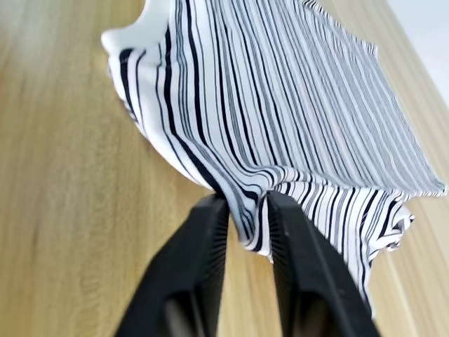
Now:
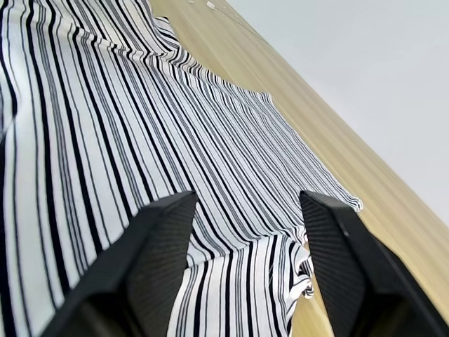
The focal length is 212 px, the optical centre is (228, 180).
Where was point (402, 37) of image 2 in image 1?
out of view
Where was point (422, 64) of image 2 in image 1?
out of view
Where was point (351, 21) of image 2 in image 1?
out of view
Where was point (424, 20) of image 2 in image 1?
out of view
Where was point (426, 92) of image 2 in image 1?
out of view
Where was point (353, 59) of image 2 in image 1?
out of view
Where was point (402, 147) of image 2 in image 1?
out of view
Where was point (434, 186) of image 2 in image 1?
out of view
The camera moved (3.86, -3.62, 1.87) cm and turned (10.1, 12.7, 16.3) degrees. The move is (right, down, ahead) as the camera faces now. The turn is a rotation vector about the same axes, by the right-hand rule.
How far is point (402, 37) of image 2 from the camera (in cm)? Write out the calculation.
In image 1: out of view, so can't triangulate
Depth by eye ~ 54.9 cm
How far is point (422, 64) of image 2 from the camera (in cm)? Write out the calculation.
In image 1: out of view, so can't triangulate
Depth by eye ~ 52.8 cm
